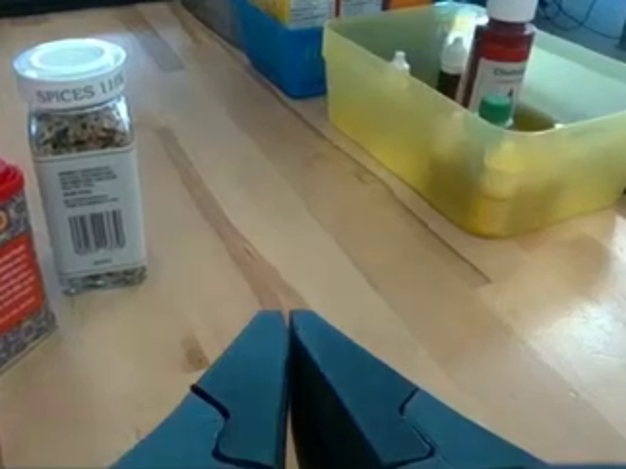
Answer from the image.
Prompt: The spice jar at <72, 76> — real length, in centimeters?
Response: 11.2 centimeters

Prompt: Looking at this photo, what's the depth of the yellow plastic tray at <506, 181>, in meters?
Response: 0.313 meters

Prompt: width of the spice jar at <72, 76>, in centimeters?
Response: 4.1 centimeters

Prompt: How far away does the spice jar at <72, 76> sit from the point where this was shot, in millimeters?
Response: 241 millimeters

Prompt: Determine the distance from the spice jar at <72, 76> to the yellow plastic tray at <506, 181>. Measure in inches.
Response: 8.3 inches

